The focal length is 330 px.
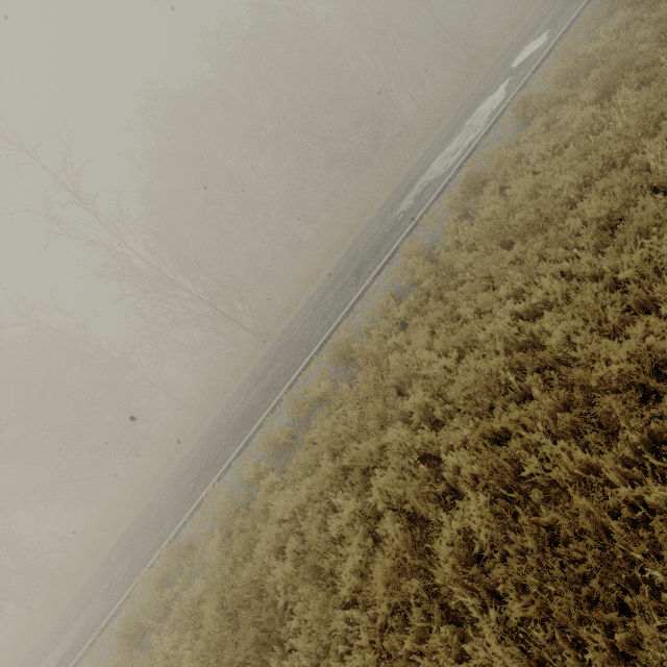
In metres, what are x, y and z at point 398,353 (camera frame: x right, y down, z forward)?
(1.38, 0.43, 7.05)

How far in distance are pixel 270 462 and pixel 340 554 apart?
4.28 meters

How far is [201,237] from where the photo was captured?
3014 cm

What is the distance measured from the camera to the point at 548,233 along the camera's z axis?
17.7 ft

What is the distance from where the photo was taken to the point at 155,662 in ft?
21.8

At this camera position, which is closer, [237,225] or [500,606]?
[500,606]

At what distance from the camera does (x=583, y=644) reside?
2645 millimetres

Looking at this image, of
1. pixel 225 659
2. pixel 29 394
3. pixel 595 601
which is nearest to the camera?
pixel 595 601

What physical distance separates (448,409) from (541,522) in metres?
2.03

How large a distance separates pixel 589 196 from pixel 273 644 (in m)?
8.28

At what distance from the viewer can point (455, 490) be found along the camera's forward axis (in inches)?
174

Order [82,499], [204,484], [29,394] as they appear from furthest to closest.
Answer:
[82,499] > [29,394] > [204,484]

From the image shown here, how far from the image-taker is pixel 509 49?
18.0m

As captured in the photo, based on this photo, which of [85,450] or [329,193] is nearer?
[85,450]

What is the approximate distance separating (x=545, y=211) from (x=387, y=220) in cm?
949

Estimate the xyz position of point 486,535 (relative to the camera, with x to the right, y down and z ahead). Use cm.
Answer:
(168, 222, 367)

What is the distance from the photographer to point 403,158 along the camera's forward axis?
21.2 m

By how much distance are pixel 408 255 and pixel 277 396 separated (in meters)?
6.31

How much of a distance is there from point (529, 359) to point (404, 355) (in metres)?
2.63

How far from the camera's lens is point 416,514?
4652 mm

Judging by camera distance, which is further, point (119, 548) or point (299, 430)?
point (119, 548)

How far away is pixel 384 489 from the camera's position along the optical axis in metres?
4.82

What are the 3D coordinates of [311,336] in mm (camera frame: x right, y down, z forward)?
(-860, 100, 12805)
